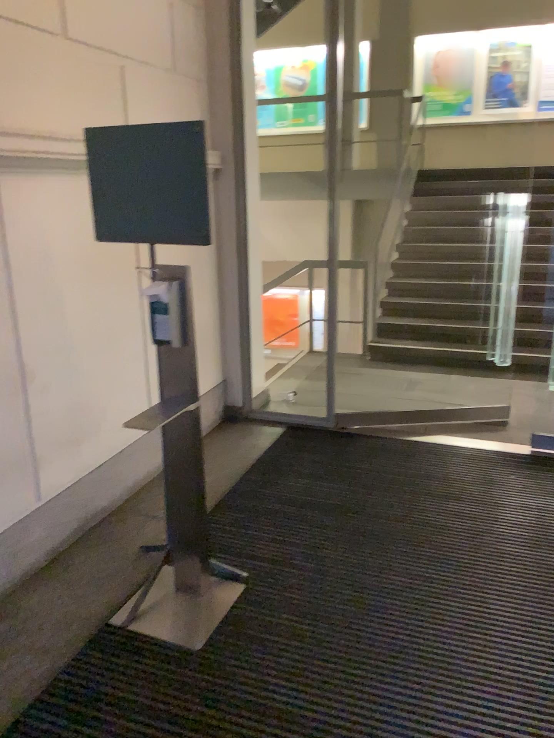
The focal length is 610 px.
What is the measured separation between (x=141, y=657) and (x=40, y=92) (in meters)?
2.19

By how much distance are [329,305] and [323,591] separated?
2.01 m

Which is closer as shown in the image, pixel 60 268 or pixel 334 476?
pixel 60 268

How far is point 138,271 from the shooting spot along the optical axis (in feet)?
10.3

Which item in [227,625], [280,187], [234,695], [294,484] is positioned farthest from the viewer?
[280,187]

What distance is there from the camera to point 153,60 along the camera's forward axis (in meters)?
3.21

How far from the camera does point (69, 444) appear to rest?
2.81 metres

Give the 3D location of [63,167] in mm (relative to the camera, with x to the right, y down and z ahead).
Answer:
(-888, -811, 2564)

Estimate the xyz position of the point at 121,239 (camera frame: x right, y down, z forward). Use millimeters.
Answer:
(-564, -443, 2234)

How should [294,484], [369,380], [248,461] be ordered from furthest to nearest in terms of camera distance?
[369,380] → [248,461] → [294,484]

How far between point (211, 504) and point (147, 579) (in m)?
0.70

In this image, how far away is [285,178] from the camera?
418 cm

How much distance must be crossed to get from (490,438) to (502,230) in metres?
1.36

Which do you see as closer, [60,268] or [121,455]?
[60,268]

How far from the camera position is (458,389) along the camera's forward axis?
4332mm

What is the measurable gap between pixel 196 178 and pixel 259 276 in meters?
2.32

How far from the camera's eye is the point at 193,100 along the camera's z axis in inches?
143

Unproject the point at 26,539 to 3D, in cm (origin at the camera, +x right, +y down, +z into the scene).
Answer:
(-105, 75, 258)

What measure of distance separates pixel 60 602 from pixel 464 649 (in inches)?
61.4

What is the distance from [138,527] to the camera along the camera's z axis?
9.76ft

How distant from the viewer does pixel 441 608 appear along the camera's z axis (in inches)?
94.3

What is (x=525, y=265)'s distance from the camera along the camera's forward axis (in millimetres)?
4051

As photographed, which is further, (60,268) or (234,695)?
(60,268)
